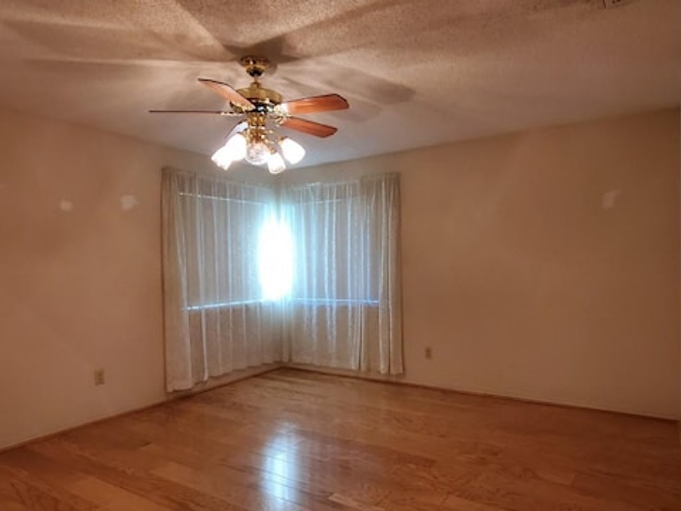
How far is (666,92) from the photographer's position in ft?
10.1

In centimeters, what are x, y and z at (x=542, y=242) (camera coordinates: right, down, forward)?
(169, -11, 394)

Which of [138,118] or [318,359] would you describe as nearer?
[138,118]

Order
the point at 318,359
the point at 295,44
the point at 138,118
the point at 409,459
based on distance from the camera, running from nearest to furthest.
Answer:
the point at 295,44, the point at 409,459, the point at 138,118, the point at 318,359

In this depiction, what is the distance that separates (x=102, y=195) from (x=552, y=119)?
3.59m

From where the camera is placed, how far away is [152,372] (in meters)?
4.15

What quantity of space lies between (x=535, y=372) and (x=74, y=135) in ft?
13.6

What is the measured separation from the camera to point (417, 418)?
3677 mm

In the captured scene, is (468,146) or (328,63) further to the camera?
(468,146)

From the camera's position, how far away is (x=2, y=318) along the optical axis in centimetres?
322

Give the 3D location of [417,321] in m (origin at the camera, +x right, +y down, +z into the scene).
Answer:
(0.75, 0.64, 4.57)

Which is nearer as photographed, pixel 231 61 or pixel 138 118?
pixel 231 61

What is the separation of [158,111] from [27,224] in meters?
1.31

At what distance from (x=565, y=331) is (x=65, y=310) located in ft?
12.8

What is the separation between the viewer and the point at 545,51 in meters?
2.44

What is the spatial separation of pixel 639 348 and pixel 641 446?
32.1 inches

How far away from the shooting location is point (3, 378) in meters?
3.21

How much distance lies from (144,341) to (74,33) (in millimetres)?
2620

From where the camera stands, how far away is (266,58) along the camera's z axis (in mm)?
2463

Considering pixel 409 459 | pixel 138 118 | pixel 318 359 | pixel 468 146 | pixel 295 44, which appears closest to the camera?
pixel 295 44

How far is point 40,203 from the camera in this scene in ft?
11.2

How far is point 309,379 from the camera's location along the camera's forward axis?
4927 millimetres

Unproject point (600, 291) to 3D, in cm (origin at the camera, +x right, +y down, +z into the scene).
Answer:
(205, 28, 370)
